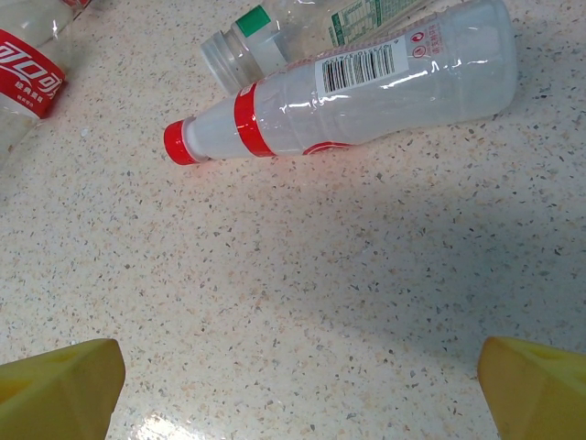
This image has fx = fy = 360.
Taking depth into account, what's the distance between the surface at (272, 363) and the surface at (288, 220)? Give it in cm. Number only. 8.4
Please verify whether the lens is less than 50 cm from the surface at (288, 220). Yes
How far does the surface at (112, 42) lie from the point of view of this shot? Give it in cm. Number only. 33.3
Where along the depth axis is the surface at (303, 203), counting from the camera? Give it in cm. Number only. 22.6
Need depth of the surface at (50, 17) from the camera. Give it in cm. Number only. 33.7
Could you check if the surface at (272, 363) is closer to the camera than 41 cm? Yes
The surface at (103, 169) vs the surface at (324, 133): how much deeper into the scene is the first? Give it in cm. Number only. 9.4
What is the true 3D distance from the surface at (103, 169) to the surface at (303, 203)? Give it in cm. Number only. 17.3
